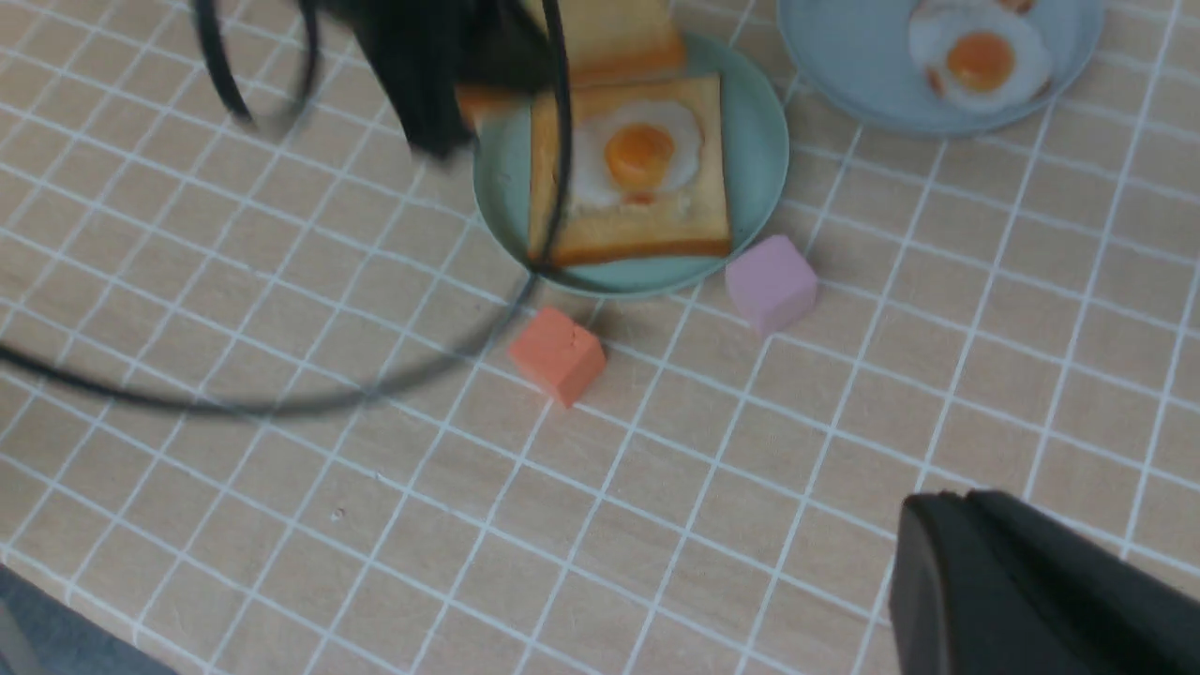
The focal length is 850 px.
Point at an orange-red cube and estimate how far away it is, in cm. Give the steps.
Location: (559, 353)
Edge pixels: (526, 327), (591, 382)
Span in pixels = sqrt((591 - 526)^2 + (382 - 327)^2) = 85 px
Actual span: about 4.6 cm
Distance = focal length * actual span / span in pixels = 850 * 4.6 / 85 = 46.0 cm
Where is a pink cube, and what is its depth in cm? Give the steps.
Location: (770, 281)
Edge pixels: (748, 249), (796, 321)
Span in pixels = sqrt((796 - 748)^2 + (321 - 249)^2) = 87 px
Actual span: about 4.7 cm
Distance = focal length * actual span / span in pixels = 850 * 4.7 / 87 = 45.9 cm
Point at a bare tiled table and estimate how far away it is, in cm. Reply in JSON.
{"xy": [749, 451], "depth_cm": 44.1}
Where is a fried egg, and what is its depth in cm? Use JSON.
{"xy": [637, 156], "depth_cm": 48.6}
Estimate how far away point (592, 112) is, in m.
0.508
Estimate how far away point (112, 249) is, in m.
0.542
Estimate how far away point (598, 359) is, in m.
0.455
